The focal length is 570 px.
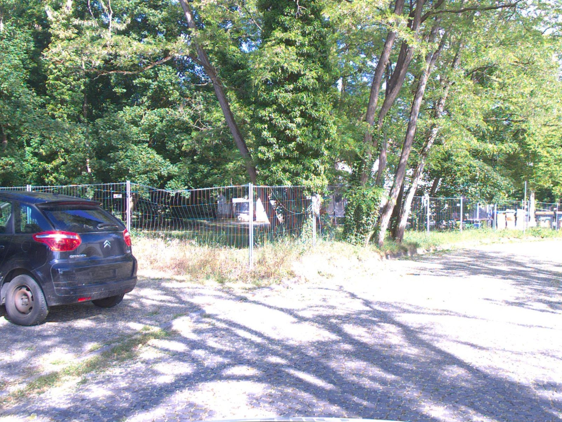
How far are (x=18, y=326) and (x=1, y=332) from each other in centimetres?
30

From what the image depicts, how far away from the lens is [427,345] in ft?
21.8

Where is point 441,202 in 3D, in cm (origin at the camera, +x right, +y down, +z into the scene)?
(857, -45, 3043)

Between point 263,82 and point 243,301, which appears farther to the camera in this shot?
point 263,82

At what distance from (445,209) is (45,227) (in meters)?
25.5

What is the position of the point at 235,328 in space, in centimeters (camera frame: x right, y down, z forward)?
(-60, 147, 745)

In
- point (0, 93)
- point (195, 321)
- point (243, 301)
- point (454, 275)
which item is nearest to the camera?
point (195, 321)

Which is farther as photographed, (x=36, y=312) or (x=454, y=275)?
(x=454, y=275)

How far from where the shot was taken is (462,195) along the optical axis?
92.6 feet

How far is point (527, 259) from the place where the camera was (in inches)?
726

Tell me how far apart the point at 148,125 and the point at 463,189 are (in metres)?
16.8

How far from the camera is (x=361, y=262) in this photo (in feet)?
53.4

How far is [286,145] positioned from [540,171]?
37.7 meters

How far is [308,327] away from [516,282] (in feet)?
23.3

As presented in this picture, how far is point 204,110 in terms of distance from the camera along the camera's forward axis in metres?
32.5

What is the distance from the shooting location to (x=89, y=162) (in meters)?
30.8

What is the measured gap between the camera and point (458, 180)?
1112 inches

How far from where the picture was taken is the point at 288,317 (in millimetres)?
8190

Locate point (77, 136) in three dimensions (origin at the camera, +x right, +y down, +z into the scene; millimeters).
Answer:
(-11361, -3945, 31438)

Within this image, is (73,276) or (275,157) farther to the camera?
(275,157)

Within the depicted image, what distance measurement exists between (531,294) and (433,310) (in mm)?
3182

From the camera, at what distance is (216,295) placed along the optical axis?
10.4 metres

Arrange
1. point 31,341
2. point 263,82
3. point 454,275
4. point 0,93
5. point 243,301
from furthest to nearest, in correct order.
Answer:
point 0,93 → point 263,82 → point 454,275 → point 243,301 → point 31,341
